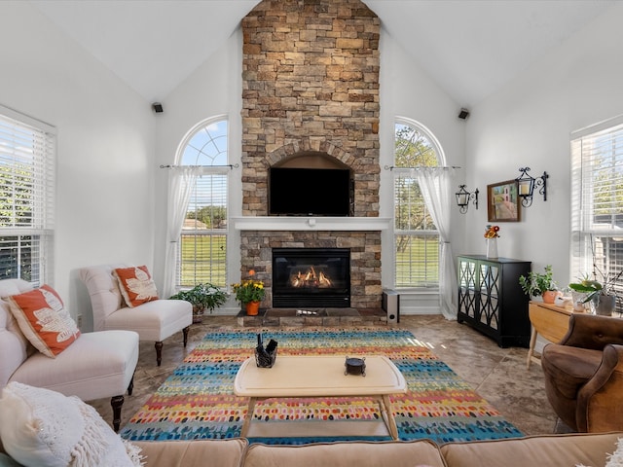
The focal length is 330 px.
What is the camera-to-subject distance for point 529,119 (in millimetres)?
3777

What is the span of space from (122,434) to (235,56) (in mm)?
4778

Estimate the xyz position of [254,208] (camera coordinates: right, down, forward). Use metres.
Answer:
(-0.83, -0.36, 4.80)

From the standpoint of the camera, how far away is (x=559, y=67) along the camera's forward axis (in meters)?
3.33

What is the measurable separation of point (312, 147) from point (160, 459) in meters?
4.23

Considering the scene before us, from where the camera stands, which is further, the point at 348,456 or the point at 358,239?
the point at 358,239

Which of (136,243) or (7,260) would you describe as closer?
(7,260)

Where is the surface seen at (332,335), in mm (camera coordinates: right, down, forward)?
(252, 1224, 3959)

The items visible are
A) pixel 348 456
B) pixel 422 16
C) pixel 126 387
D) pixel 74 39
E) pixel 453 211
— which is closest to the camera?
pixel 348 456

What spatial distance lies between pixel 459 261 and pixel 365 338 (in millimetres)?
1797

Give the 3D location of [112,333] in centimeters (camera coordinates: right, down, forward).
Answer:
(-149, 75, 247)

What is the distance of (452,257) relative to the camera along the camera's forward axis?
4.98 meters

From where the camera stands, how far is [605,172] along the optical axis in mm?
2887

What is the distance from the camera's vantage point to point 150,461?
44.8 inches

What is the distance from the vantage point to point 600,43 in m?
2.87

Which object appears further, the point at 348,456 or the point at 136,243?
the point at 136,243

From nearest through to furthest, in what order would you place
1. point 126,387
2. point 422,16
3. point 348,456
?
point 348,456 < point 126,387 < point 422,16

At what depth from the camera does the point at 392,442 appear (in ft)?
3.96

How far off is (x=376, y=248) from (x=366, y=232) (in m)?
0.28

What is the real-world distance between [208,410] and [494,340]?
124 inches

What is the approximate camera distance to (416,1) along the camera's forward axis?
13.3 feet

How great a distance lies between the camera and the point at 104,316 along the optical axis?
3012mm

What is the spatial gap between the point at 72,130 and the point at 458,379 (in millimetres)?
4176
